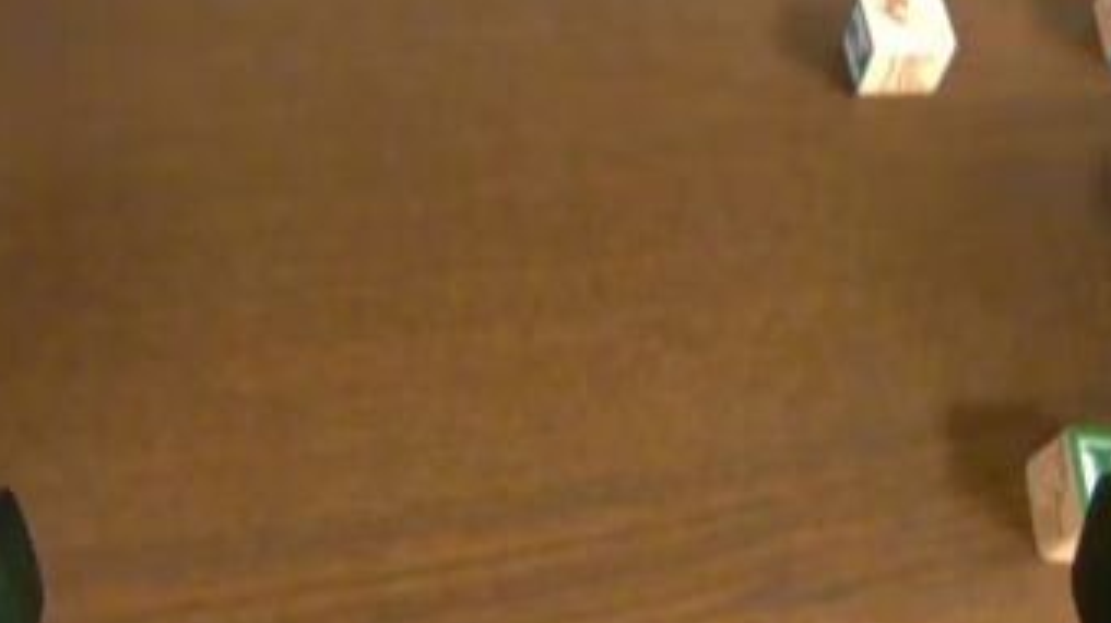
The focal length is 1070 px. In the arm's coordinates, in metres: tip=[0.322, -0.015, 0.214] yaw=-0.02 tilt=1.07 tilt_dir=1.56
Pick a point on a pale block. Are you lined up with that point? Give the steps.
Pale block: pixel (899, 31)
Going straight down, the gripper lands: below the picture
Gap right in the picture ≈ 0.121 m
Gap up in the picture ≈ 0.235 m
Picture right, in the arm's axes = (cos(yaw), sin(yaw)) = (cos(-0.02), sin(-0.02)) = (1.000, -0.020)
Picture up, in the arm's axes = (-sin(yaw), cos(yaw)) = (0.020, 1.000)
Move = gap right × picture right + gap up × picture up = 0.121 × (1.000, -0.020) + 0.235 × (0.020, 1.000) = (0.126, 0.233) m
Goal = tip + move = (0.322, -0.015) + (0.126, 0.233) = (0.448, 0.218) m
Distance to move = √(0.126² + 0.233²) = 0.265 m
Lined up (within 0.02 m)? 0.265 ≥ 0.02, so no
